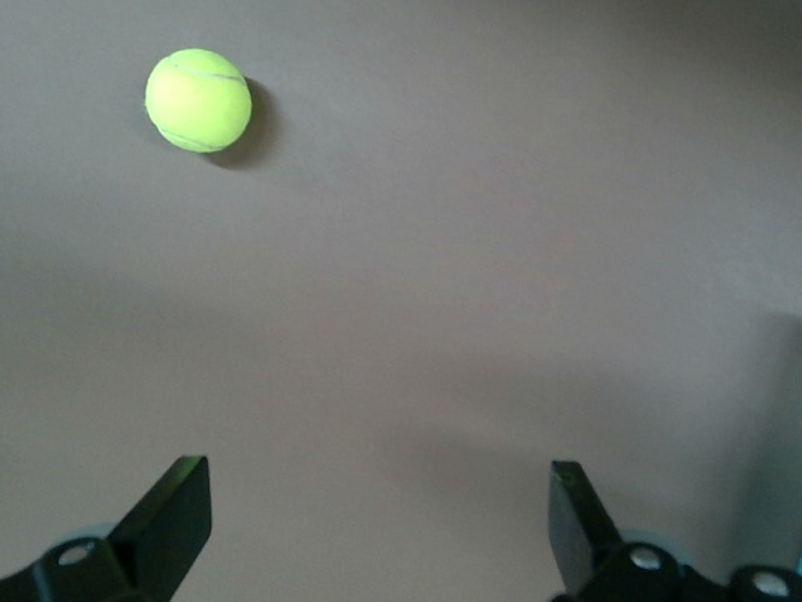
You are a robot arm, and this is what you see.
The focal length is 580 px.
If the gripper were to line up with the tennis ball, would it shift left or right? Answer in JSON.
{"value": "left"}
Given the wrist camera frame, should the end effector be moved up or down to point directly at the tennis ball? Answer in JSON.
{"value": "up"}
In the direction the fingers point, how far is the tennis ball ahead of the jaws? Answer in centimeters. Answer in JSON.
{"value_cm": 21.7}
